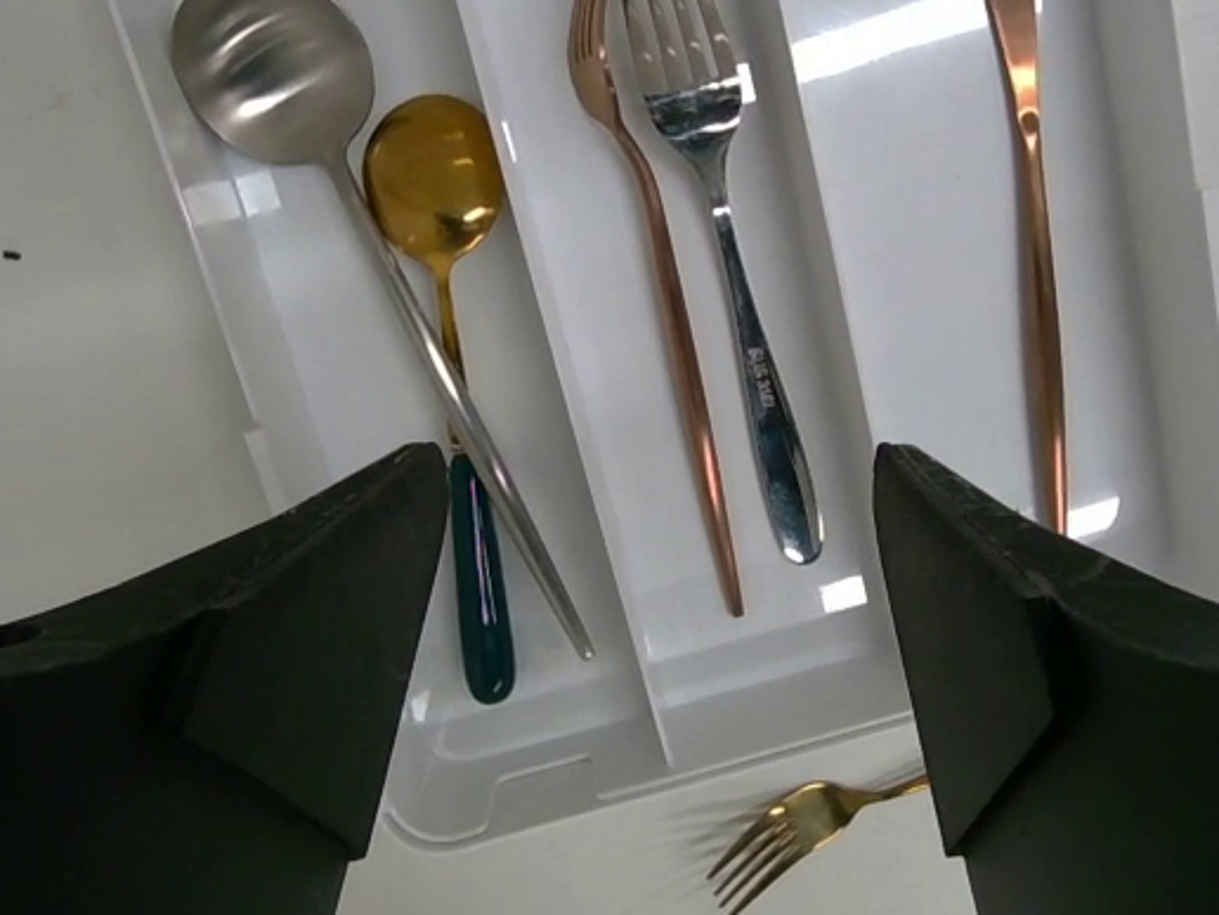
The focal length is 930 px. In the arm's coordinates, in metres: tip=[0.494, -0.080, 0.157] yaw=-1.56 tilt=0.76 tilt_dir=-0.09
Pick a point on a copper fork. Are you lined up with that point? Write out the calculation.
Copper fork: at (672, 303)
Where the gripper would land if it went straight down: (630, 359)
Gap right in the picture ≈ 0.012 m
Gap up in the picture ≈ 0.017 m
Picture right, in the arm's axes = (cos(yaw), sin(yaw)) = (cos(-1.56), sin(-1.56)) = (0.011, -1.000)
Picture up, in the arm's axes = (-sin(yaw), cos(yaw)) = (1.000, 0.011)
Move = gap right × picture right + gap up × picture up = 0.012 × (0.011, -1.000) + 0.017 × (1.000, 0.011) = (0.017, -0.012) m
Target = tip + move = (0.494, -0.080) + (0.017, -0.012) = (0.511, -0.092) m
Distance to move = √(0.017² + (-0.012)²) = 0.021 m
Lined up (within 0.02 m)? 0.021 ≥ 0.02, so no
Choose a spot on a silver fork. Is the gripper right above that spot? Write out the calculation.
Silver fork: at (731, 256)
Where the gripper would land if it went straight down: (630, 359)
Gap right in the picture ≈ 0.029 m
Gap up in the picture ≈ 0.031 m
Picture right, in the arm's axes = (cos(yaw), sin(yaw)) = (cos(-1.56), sin(-1.56)) = (0.011, -1.000)
Picture up, in the arm's axes = (-sin(yaw), cos(yaw)) = (1.000, 0.011)
Move = gap right × picture right + gap up × picture up = 0.029 × (0.011, -1.000) + 0.031 × (1.000, 0.011) = (0.031, -0.029) m
Target = tip + move = (0.494, -0.080) + (0.031, -0.029) = (0.525, -0.109) m
Distance to move = √(0.031² + (-0.029)²) = 0.042 m
Lined up (within 0.02 m)? 0.042 ≥ 0.02, so no
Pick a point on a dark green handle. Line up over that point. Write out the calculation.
Dark green handle: at (480, 599)
Where the gripper would land if it went straight down: (630, 359)
Gap right in the picture ≈ -0.048 m
Gap up in the picture ≈ -0.071 m
Picture right, in the arm's axes = (cos(yaw), sin(yaw)) = (cos(-1.56), sin(-1.56)) = (0.011, -1.000)
Picture up, in the arm's axes = (-sin(yaw), cos(yaw)) = (1.000, 0.011)
Move = gap right × picture right + gap up × picture up = -0.048 × (0.011, -1.000) + (-0.071) × (1.000, 0.011) = (-0.072, 0.047) m
Target = tip + move = (0.494, -0.080) + (-0.072, 0.047) = (0.422, -0.033) m
Distance to move = √((-0.072)² + 0.047²) = 0.086 m
Lined up before the move (within 0.02 m)? 0.086 ≥ 0.02, so no
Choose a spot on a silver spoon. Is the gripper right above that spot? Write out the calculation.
Silver spoon: at (270, 62)
Where the gripper would land if it went straight down: (630, 359)
Gap right in the picture ≈ -0.092 m
Gap up in the picture ≈ 0.082 m
Picture right, in the arm's axes = (cos(yaw), sin(yaw)) = (cos(-1.56), sin(-1.56)) = (0.011, -1.000)
Picture up, in the arm's axes = (-sin(yaw), cos(yaw)) = (1.000, 0.011)
Move = gap right × picture right + gap up × picture up = -0.092 × (0.011, -1.000) + 0.082 × (1.000, 0.011) = (0.081, 0.093) m
Target = tip + move = (0.494, -0.080) + (0.081, 0.093) = (0.575, 0.013) m
Distance to move = √(0.081² + 0.093²) = 0.123 m
Lined up (within 0.02 m)? 0.123 ≥ 0.02, so no
